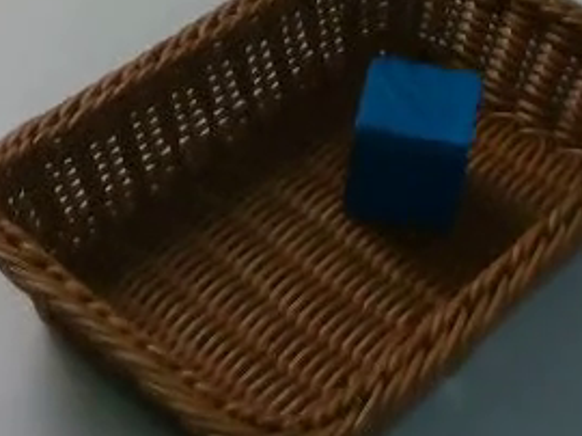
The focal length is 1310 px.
How wide is the cube seen at (x=414, y=139), for grasping purposes, in centimeters? A rough figure will do. Say it as you would aloud.
Five centimetres.
What's the overall length of the cube seen at (x=414, y=139), in centimeters? A rough figure will do. Say it as you would aloud.
Seven centimetres.
What's the straight distance from the cube seen at (x=414, y=139) over to the basket seen at (x=158, y=67), in centimeters? A rough figure will do. Say it as you would aloud.
Eleven centimetres.
What is the distance between the camera and the cube seen at (x=414, y=139), in centimeters? A rough figure will do. Say it as you would aloud.
Fifty-four centimetres.
